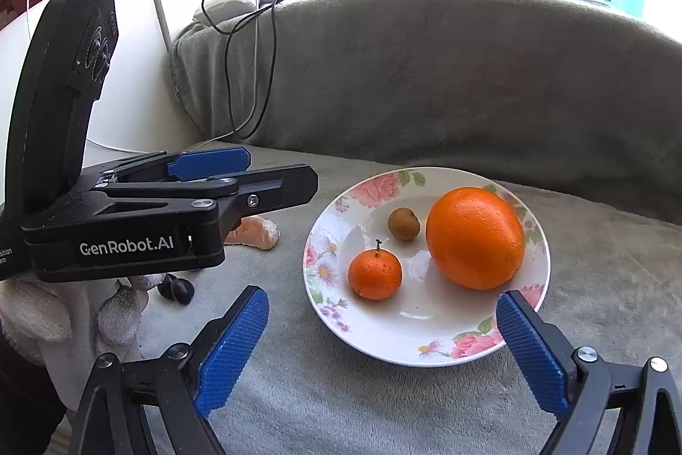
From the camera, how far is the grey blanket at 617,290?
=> 178 mm.
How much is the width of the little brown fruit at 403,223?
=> 28 mm.
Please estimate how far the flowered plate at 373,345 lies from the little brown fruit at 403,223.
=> 103 mm.
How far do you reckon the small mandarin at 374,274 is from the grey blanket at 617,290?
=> 202 mm.
